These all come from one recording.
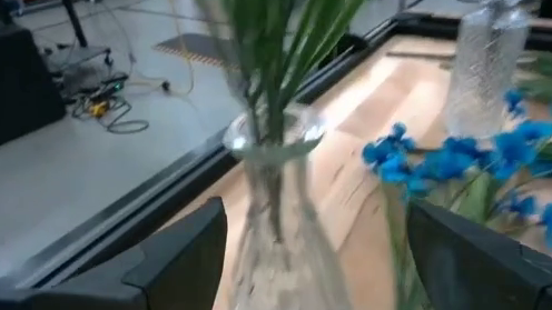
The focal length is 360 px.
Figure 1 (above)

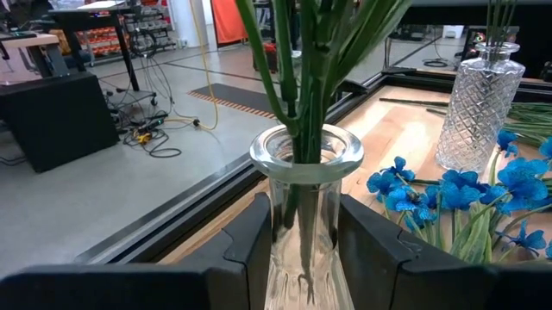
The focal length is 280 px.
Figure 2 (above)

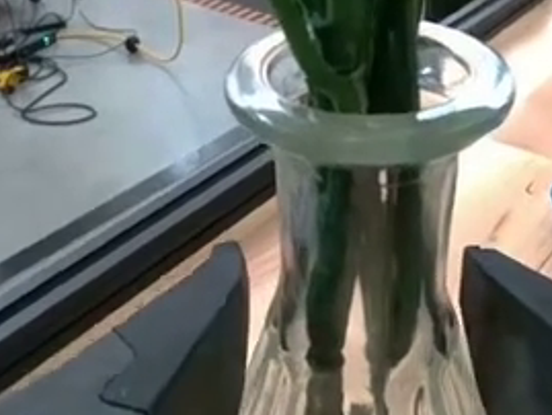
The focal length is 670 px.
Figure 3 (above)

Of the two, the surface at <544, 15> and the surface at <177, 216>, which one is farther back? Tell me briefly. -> The surface at <544, 15> is further.
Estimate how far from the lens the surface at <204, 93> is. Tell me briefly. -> Around 2341 mm.
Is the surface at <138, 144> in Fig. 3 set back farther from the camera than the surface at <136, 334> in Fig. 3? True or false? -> true
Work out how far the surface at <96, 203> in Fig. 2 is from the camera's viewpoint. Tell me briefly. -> Its depth is about 1726 mm.
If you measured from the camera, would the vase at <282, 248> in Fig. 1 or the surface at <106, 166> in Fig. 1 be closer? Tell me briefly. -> That's the vase at <282, 248> in Fig. 1.
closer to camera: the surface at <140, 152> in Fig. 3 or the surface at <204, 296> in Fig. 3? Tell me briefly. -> The surface at <204, 296> in Fig. 3, I think.
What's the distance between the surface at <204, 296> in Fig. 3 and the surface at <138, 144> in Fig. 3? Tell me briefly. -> 2051 mm or so.
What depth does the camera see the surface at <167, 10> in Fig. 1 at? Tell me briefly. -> About 4480 mm from the camera.
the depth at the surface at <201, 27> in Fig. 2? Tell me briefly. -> It's roughly 5388 mm from the lens.
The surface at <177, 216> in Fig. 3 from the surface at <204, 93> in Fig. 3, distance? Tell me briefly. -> Looks like 2117 mm.
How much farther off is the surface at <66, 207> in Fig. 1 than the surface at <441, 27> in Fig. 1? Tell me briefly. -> 1098 mm, approximately.
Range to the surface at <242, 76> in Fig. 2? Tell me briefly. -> It's roughly 3971 mm from the lens.
